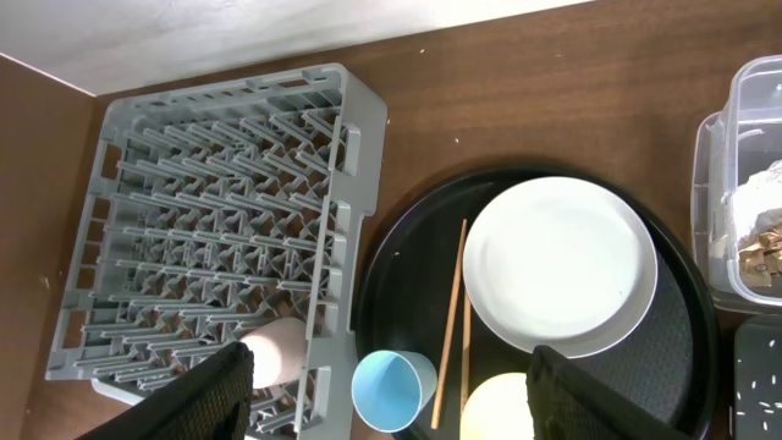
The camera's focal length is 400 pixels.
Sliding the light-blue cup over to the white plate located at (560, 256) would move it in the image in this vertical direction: up.
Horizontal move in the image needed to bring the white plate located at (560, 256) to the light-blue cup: left.
